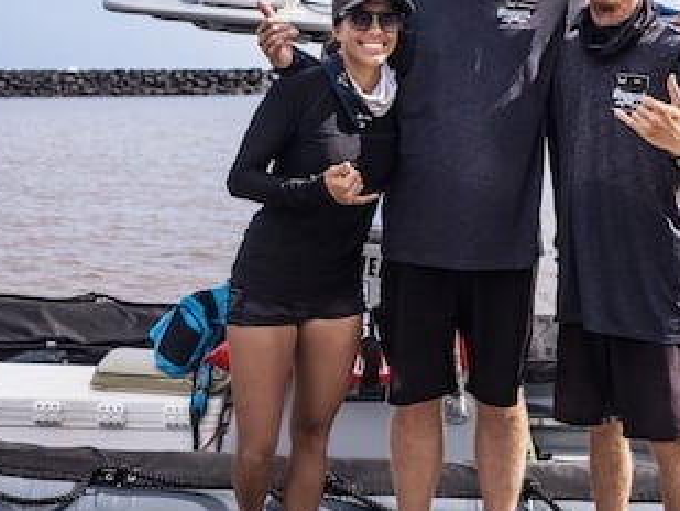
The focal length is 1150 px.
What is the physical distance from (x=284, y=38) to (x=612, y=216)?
886mm

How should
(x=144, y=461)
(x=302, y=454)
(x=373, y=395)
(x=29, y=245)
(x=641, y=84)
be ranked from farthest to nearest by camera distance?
(x=29, y=245) > (x=373, y=395) > (x=144, y=461) > (x=302, y=454) > (x=641, y=84)

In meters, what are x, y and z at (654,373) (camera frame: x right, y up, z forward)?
(0.71, -0.27, 2.56)

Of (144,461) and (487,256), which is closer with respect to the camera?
(487,256)

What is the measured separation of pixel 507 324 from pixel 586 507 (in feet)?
2.56

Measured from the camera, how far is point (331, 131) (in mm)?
2703

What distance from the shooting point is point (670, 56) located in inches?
98.4

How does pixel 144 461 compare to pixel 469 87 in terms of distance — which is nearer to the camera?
pixel 469 87

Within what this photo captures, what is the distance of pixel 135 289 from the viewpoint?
1155 cm

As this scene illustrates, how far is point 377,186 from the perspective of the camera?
2750 mm

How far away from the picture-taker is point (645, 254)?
8.28 feet

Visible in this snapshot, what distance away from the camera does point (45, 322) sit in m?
5.84

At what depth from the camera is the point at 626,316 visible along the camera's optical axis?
2554 millimetres

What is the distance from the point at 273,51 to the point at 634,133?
87 centimetres

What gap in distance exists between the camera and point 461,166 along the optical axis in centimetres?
269

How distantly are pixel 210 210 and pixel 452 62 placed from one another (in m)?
14.5

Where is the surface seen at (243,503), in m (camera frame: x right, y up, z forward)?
(-0.24, -0.62, 2.97)

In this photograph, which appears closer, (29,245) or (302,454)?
(302,454)

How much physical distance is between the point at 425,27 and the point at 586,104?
0.44 metres

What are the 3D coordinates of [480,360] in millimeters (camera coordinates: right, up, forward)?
(350, -258, 2853)

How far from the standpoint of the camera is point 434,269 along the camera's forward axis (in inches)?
110

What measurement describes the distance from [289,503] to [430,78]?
1.12 meters

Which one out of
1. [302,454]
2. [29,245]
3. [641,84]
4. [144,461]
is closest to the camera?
[641,84]
